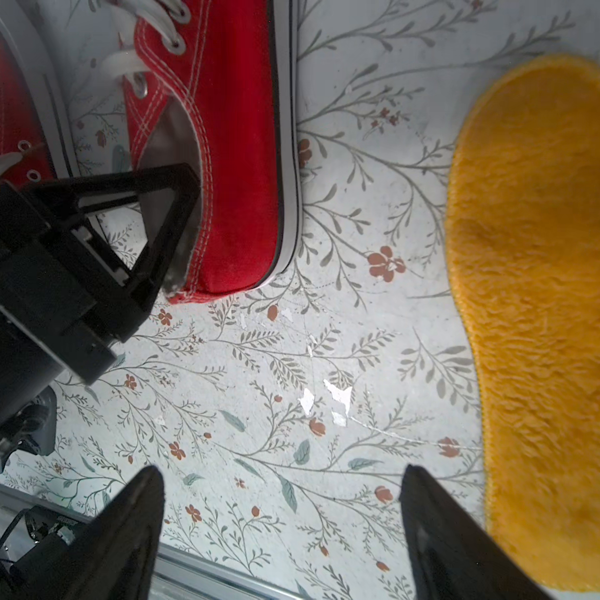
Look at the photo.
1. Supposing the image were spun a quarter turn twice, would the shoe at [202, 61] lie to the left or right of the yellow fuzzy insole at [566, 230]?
Right
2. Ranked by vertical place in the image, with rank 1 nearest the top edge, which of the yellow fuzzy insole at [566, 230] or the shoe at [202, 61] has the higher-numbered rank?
The yellow fuzzy insole
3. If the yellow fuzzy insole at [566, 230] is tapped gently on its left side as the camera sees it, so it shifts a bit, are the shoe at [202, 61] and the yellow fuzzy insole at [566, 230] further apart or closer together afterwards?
Further apart
